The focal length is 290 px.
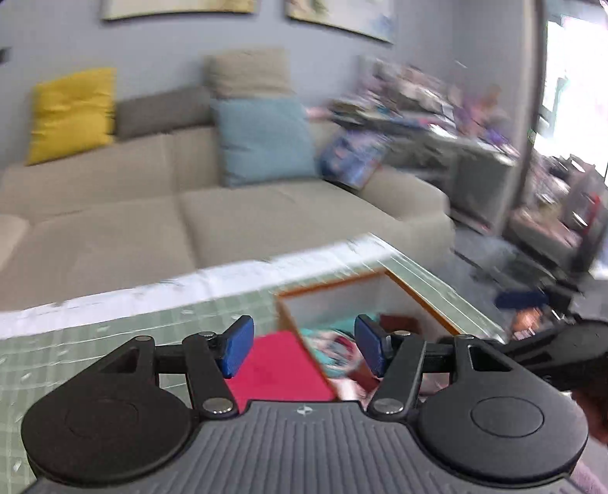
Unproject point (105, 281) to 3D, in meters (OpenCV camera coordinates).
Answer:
(-0.477, 0.082, 0.576)

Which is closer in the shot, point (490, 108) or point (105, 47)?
point (105, 47)

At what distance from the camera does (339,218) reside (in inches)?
37.48

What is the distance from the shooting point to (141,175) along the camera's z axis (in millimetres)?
1065

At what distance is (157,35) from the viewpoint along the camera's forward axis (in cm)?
97.2

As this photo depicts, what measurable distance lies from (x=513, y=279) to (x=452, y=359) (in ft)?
5.066

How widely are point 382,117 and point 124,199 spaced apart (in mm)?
1319

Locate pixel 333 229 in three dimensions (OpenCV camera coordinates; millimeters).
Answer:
(90, -54, 890)

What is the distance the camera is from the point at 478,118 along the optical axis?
5.513 feet

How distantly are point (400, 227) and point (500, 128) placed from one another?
1499 mm

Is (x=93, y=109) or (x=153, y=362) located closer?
(x=153, y=362)

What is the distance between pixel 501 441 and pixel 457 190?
2470 millimetres

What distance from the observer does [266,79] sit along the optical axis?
1.254 meters

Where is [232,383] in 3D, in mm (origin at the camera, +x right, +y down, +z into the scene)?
(-76, 146, 279)

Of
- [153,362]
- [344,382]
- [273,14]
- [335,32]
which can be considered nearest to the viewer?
[153,362]

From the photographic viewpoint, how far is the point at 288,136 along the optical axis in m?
1.230

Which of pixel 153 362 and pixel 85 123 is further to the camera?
pixel 85 123

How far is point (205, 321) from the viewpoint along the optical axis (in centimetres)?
51.3

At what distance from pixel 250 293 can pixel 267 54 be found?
48.92 inches

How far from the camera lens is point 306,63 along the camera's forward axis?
1.390 m

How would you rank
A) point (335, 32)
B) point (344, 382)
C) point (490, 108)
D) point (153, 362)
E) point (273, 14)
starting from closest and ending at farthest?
point (153, 362) < point (344, 382) < point (273, 14) < point (335, 32) < point (490, 108)

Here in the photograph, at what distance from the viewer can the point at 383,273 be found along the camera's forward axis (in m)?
0.508

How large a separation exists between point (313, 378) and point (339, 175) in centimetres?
106.8
